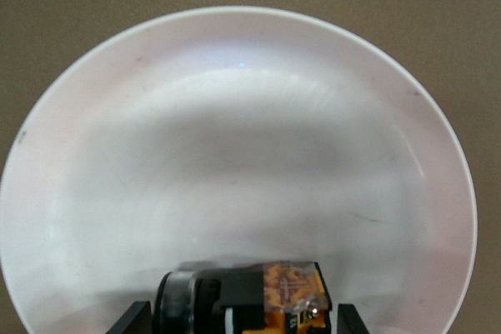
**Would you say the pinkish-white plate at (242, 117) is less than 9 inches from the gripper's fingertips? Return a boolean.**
true

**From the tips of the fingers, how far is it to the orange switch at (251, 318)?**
51 millimetres

